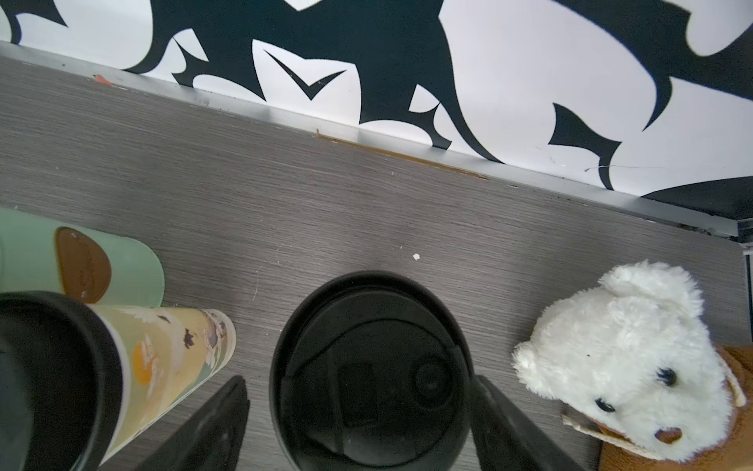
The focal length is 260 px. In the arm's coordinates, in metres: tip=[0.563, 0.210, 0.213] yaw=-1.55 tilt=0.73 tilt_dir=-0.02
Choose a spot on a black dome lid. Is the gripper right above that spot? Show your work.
Black dome lid: at (370, 371)
Where the gripper would land: (364, 388)
Error right in the image ≈ 0.002 m
Error up in the image ≈ 0.005 m
Image right, in the arm's axes = (cos(yaw), sin(yaw)) = (cos(-1.55), sin(-1.55)) = (0.021, -1.000)
Image up, in the arm's axes = (-sin(yaw), cos(yaw)) = (1.000, 0.021)
Move = error right · image right + error up · image up = 0.002 · (0.021, -1.000) + 0.005 · (1.000, 0.021) = (0.005, -0.002) m
Goal = tip + move = (0.563, 0.210) + (0.005, -0.002) = (0.568, 0.208) m
Distance to move = √(0.005² + (-0.002)²) = 0.005 m
Lined up (within 0.02 m)? 0.005 < 0.02, so yes
